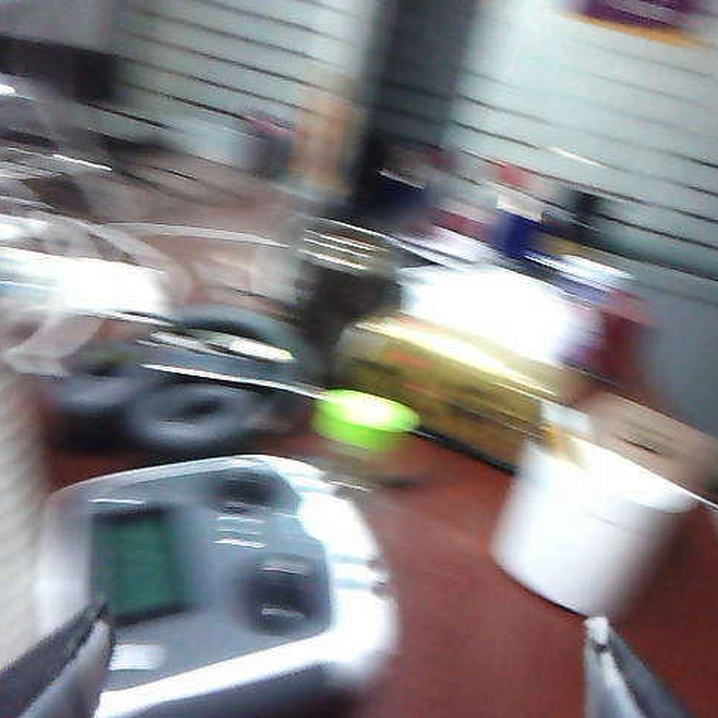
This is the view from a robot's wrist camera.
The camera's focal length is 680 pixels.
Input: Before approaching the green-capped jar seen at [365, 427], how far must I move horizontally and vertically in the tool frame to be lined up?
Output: Left 2.6 cm / down 19.1 cm
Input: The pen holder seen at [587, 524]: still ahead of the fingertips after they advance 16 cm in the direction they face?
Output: Yes
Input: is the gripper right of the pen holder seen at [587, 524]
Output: No
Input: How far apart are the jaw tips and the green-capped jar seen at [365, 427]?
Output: 38.0 cm
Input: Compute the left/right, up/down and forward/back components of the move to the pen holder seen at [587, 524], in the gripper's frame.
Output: Right 11.9 cm / down 22.3 cm / forward 26.7 cm
